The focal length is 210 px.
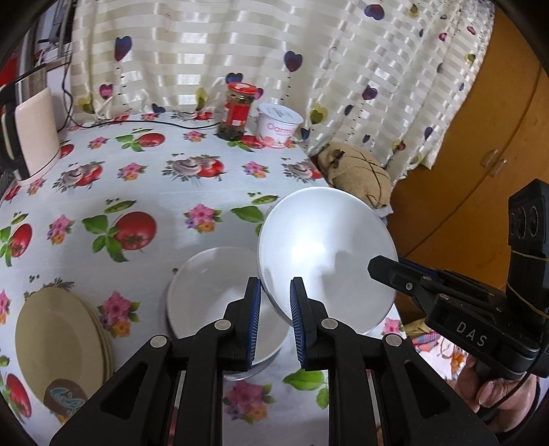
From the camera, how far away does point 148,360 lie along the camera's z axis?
0.055 meters

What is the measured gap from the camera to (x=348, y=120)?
680 millimetres

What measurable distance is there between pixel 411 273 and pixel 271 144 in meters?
0.449

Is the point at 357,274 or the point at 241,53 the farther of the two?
the point at 241,53

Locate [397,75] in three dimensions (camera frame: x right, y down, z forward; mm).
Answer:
(465, -579, 524)

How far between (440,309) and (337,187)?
63.0 centimetres

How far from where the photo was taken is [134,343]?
170 millimetres

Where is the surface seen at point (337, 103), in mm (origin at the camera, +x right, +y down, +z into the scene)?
(204, -402, 557)

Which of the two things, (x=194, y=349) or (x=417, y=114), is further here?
(x=417, y=114)

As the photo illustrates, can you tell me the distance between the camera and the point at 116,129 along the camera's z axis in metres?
0.374

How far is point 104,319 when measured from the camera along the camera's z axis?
6.64 inches

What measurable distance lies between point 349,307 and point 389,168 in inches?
34.65

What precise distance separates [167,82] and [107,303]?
0.499 m

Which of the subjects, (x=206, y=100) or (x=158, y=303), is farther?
(x=206, y=100)

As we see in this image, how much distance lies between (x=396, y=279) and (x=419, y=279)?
0.018m

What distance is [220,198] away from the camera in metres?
0.337

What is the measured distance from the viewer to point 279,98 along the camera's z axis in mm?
544

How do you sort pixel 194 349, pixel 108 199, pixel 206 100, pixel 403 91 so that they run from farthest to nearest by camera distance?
1. pixel 403 91
2. pixel 206 100
3. pixel 108 199
4. pixel 194 349

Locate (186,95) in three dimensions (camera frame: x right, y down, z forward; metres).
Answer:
(-0.230, -0.360, 0.445)

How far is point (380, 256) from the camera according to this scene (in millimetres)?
147

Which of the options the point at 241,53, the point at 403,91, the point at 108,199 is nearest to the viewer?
the point at 108,199

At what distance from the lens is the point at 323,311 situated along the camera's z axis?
0.296 feet

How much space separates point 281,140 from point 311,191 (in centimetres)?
37.1
